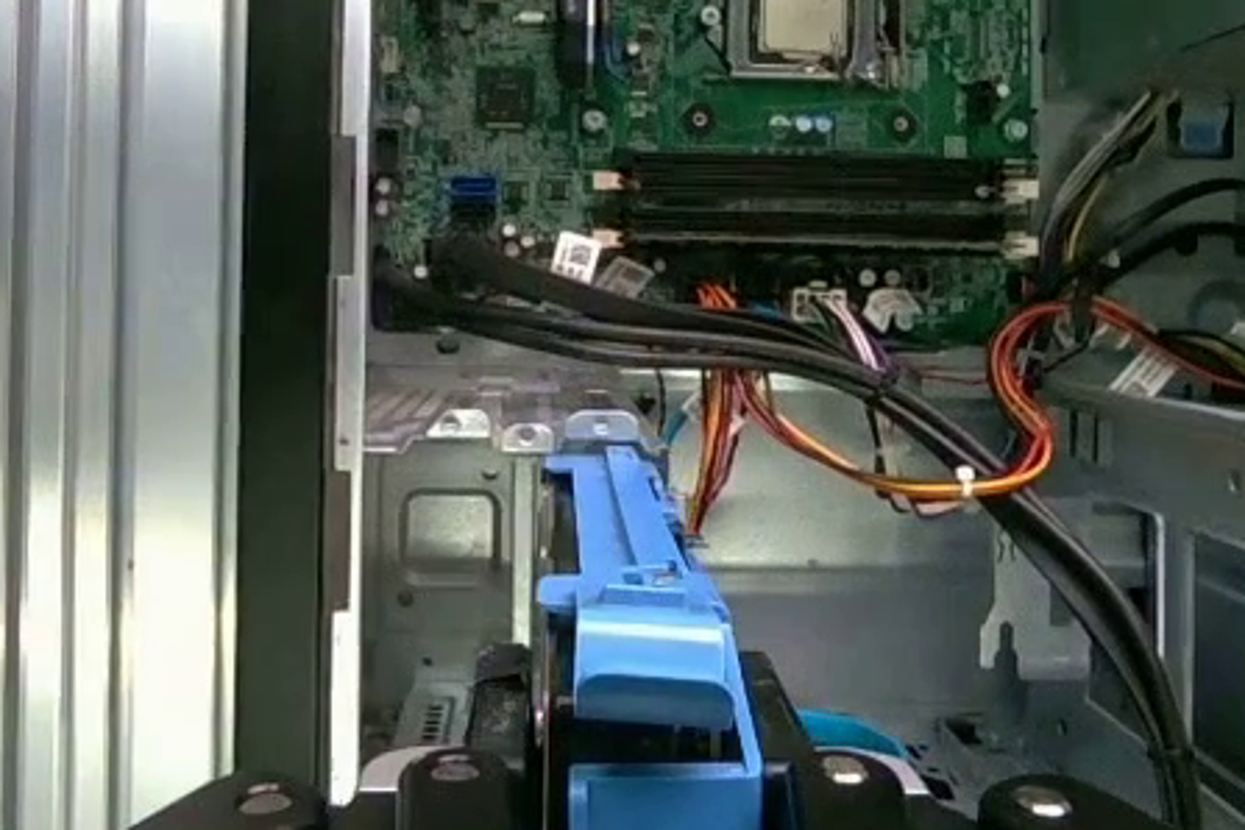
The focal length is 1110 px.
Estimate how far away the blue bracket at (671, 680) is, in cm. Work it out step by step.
Real size ~ 1.8 cm
Endpoints: (574, 691), (740, 673)
Apparent size = sqrt((740 - 574)**2 + (691 - 673)**2) = 167 px
Depth = focal length * real size / apparent size = 1110 * 1.8 / 167 = 12.0 cm
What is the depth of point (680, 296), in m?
0.394
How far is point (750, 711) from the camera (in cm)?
12.8
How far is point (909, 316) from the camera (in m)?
0.397
